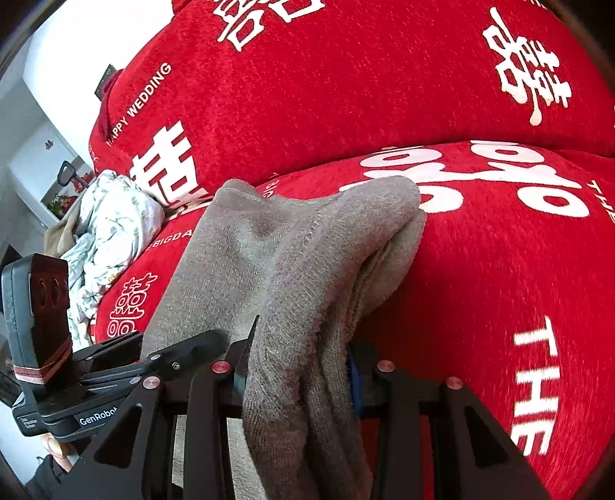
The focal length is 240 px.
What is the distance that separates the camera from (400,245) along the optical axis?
13.5cm

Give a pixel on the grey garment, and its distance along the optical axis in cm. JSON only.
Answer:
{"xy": [308, 250], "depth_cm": 11.0}

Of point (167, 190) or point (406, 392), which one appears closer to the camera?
point (406, 392)

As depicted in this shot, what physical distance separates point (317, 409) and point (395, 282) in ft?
0.307

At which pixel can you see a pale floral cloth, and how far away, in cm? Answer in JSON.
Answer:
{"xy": [112, 227], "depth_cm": 56.2}

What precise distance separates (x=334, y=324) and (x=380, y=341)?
0.282 ft

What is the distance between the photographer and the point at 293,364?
0.078m

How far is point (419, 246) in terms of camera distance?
0.201 metres

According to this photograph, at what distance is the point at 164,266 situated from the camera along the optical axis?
1.572 ft

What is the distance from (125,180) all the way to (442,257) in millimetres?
909

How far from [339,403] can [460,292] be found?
14.0 cm

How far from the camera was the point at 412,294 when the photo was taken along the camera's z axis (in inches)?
6.92

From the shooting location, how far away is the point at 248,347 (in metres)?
0.093

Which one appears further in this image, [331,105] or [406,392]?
[331,105]

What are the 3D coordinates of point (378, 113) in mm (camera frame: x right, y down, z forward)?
(121, -235, 305)

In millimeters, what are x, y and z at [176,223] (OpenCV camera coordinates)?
(-368, -114, 620)

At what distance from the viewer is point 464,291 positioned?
155 mm

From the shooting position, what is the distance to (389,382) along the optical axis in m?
0.069

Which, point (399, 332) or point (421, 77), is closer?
point (399, 332)
